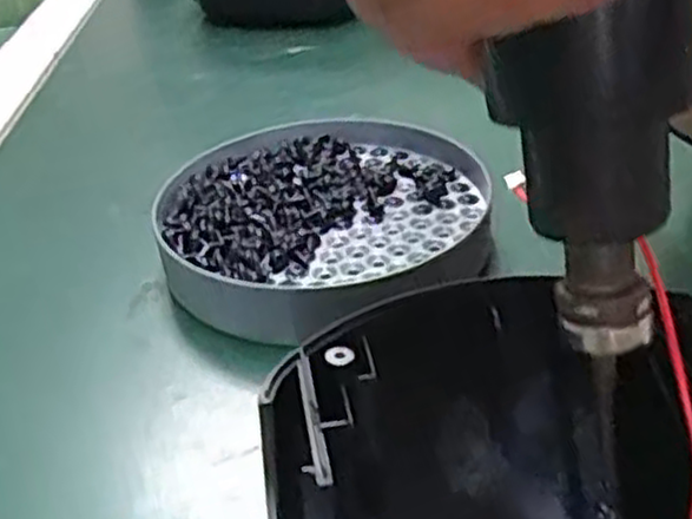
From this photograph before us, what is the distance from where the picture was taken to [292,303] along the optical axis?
25.1cm

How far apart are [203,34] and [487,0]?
17.45 inches

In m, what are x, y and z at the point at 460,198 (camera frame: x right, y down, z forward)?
(0.040, -0.022, 0.306)

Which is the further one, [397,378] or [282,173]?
[282,173]

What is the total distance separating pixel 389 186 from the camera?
314 millimetres

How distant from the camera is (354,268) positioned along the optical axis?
27.7 centimetres

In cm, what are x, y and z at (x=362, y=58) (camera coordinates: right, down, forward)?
(0.9, -10.8, 46.1)

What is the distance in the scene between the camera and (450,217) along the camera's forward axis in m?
0.298

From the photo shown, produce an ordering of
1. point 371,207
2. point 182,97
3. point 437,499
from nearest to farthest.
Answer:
point 437,499 → point 371,207 → point 182,97

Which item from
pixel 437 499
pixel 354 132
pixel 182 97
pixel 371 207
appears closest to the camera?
pixel 437 499

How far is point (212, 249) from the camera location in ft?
0.914

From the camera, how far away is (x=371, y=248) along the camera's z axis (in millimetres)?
286

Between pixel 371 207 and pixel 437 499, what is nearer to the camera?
pixel 437 499

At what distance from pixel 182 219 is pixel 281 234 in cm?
3.5

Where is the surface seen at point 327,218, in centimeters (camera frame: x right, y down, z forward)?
(-0.6, -1.4, 29.7)

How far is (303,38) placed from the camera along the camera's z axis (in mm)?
504

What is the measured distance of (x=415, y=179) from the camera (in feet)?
1.041

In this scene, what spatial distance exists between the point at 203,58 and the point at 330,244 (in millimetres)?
234

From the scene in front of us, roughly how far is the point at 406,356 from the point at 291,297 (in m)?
0.079

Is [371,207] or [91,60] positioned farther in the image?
[91,60]

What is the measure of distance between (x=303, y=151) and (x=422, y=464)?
0.183 metres

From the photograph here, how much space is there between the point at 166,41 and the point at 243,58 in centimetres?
5.9

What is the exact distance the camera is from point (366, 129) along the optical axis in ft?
1.128
